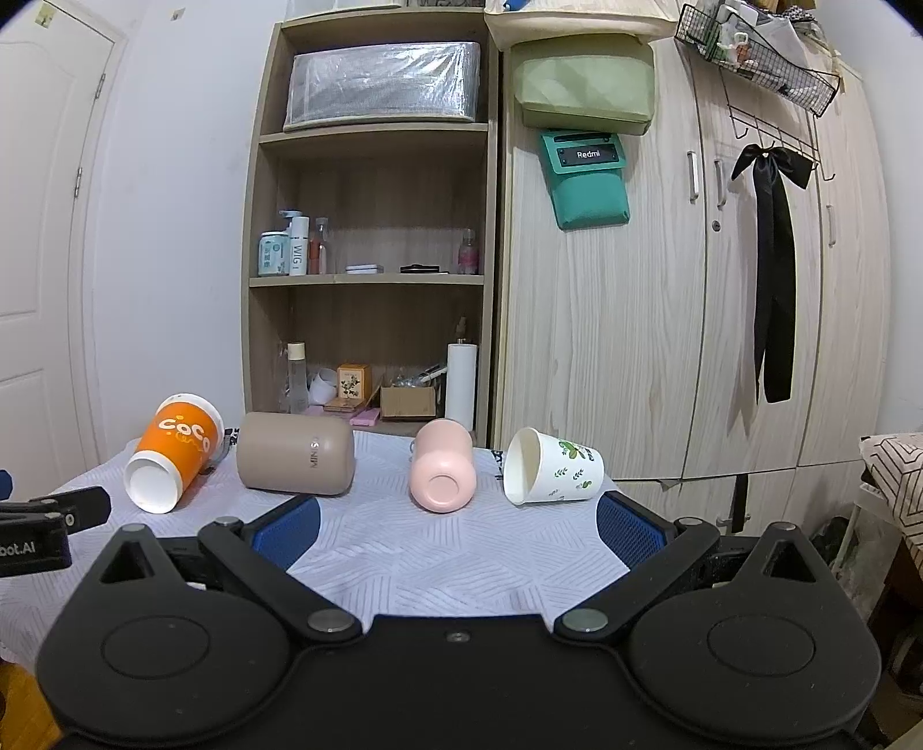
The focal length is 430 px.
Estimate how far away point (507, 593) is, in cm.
26.6
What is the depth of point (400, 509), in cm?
37.5
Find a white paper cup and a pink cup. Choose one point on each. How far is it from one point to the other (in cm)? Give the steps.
White paper cup: pixel (543, 467), depth: about 36.5 cm
Pink cup: pixel (443, 480), depth: about 36.5 cm
Offset in the image plane: about 8.7 cm
Depth offset = 36.5 - 36.5 = 0.0 cm
Total distance = sqrt(offset in the image plane^2 + depth offset^2) = sqrt(8.7^2 + 0.0^2) = 8.7 cm
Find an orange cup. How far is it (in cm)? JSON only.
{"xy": [184, 433], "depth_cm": 36.0}
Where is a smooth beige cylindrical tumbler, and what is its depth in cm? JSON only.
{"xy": [283, 452], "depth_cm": 36.3}
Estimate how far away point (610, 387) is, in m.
0.740
